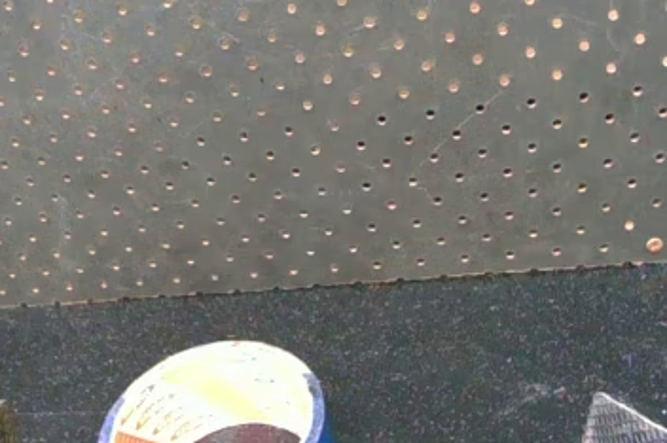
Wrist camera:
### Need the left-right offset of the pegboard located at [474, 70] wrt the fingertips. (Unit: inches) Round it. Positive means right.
+3

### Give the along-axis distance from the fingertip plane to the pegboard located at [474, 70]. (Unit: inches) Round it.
9

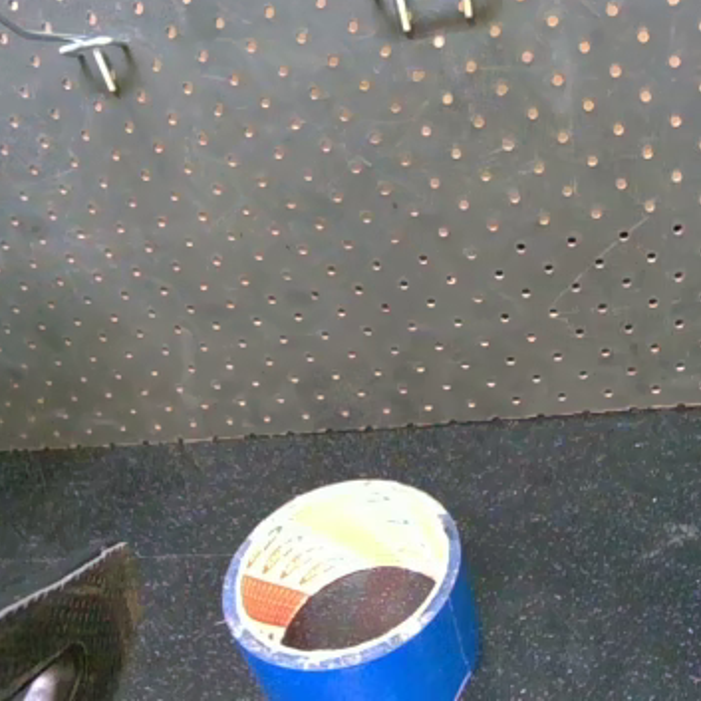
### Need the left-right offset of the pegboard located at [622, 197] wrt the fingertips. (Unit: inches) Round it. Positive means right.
+3

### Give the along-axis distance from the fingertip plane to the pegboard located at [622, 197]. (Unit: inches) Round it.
9

